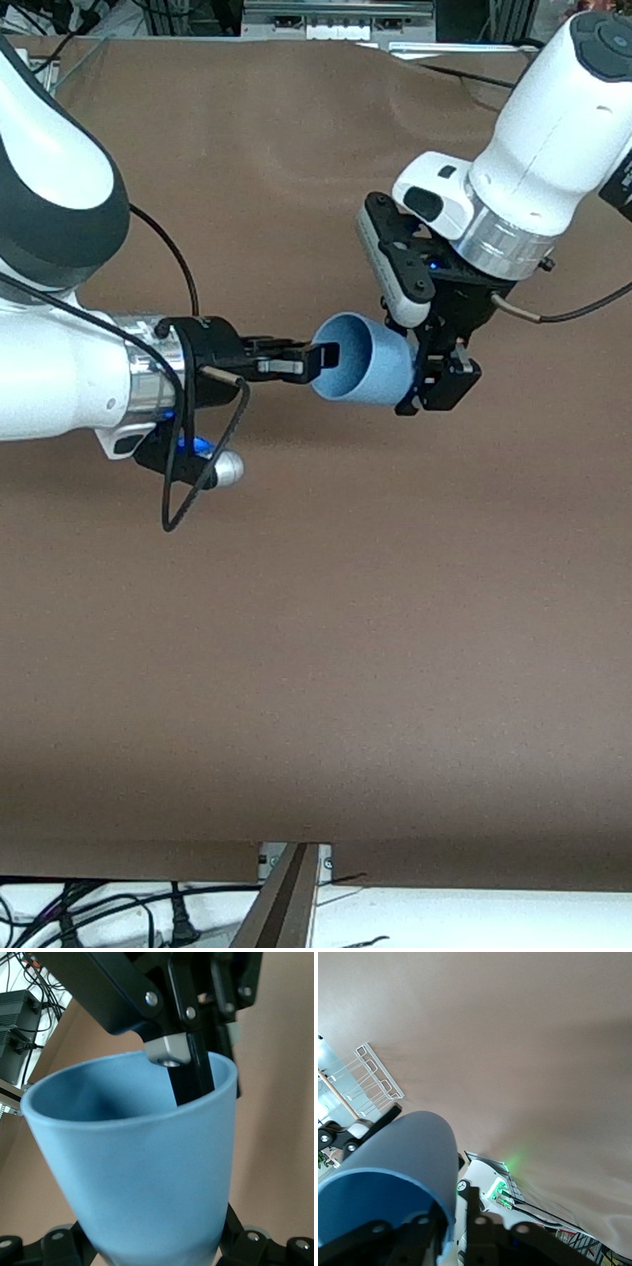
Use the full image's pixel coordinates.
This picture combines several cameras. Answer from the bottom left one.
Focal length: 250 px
1. How far is the cup seen at <143, 1168> from me, looking through this camera? I need it in millimetres.
85 mm
2. what depth is the spot at pixel <45, 976> at
I need it in millimetres.
704 mm
3. Verify: the spot at pixel <78, 1222> has smaller depth from the camera than the spot at pixel <12, 1113>.
Yes
4. Work out how far the spot at pixel <225, 1201> is from the camera's viewpoint. I need it in millimetres.
117 mm
5. What's the depth to the spot at pixel <141, 1127>? I need it in millimetres.
77 mm
6. Of the spot at pixel <254, 1223> and the spot at pixel <197, 1025>, which sits deeper in the scene?
The spot at pixel <254, 1223>
7. I want to know how far the cup seen at <143, 1168> is from the spot at pixel <141, 1127>. I need it in millimetres.
16 mm
